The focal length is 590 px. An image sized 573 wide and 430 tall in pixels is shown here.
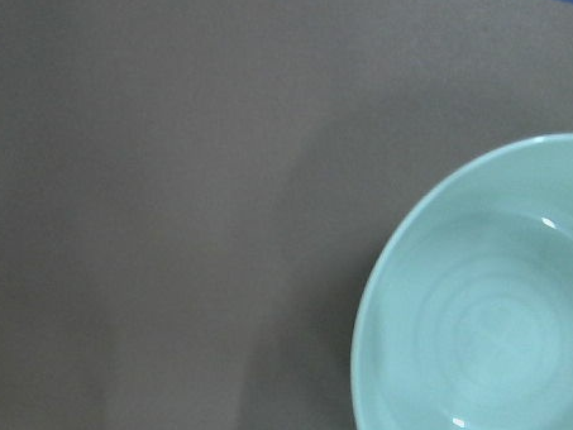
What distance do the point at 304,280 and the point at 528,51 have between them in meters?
0.112

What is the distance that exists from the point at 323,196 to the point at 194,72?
0.058 m

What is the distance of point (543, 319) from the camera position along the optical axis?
0.207 metres

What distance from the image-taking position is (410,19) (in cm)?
20.5

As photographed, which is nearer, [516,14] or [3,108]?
[3,108]

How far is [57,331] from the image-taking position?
183 millimetres

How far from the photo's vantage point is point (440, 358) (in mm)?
201

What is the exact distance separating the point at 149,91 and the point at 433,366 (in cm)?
13.1

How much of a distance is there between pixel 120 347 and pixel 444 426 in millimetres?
112

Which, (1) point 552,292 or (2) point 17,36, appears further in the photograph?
(1) point 552,292

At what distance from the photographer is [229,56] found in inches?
7.62

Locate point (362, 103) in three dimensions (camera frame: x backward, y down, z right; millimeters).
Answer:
(-200, -38, 25)

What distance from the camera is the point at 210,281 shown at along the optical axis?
0.189 meters

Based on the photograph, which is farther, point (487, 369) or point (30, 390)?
point (487, 369)

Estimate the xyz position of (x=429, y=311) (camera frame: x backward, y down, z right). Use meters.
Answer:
(-0.201, 0.033, 0.049)

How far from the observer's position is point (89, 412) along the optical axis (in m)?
0.183

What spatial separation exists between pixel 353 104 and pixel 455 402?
108mm

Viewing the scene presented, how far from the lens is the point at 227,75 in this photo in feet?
0.633

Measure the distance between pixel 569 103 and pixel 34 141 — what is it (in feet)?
0.596

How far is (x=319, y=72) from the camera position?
19.8 cm

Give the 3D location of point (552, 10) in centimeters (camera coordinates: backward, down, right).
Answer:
(-21.2, -7.2, 9.3)
